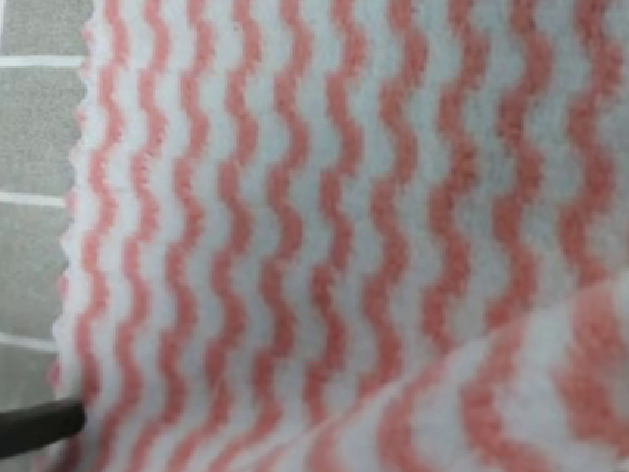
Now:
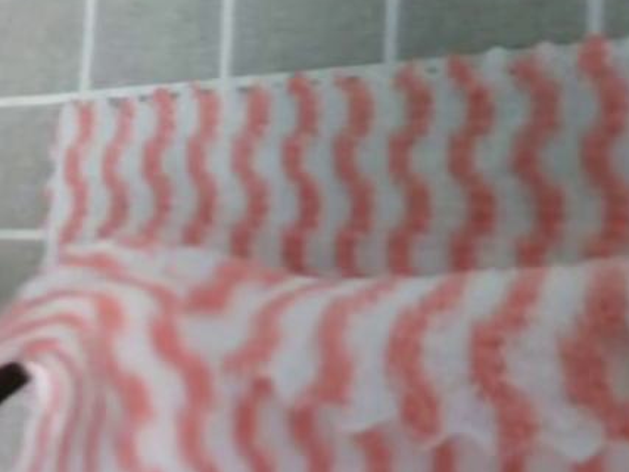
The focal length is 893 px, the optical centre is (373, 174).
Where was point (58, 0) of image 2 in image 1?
out of view
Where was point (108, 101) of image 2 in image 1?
out of view
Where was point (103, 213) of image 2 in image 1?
out of view
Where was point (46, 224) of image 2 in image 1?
out of view
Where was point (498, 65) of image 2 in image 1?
out of view
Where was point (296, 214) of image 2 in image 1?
out of view
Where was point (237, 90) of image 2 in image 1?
out of view
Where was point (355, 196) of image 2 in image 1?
out of view
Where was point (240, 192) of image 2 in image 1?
out of view
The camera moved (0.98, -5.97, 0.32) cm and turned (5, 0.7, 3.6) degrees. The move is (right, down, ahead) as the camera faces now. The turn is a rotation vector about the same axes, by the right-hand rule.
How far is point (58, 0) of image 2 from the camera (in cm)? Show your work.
In image 1: out of view, so can't triangulate
Depth by eye ≈ 26.0 cm
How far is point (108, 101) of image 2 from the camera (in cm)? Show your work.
In image 1: out of view, so can't triangulate
Depth by eye ≈ 24.5 cm
